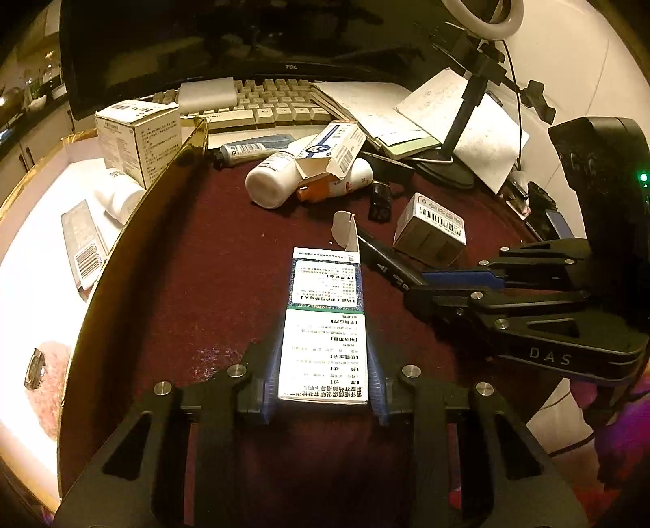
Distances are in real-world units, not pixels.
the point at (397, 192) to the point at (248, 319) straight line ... 17.9 cm.
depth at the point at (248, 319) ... 13.0 cm.
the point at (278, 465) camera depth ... 8.7 cm.
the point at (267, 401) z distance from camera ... 6.7 cm.
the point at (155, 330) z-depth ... 11.3 cm.
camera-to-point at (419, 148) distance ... 25.8 cm.
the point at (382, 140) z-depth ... 24.5 cm.
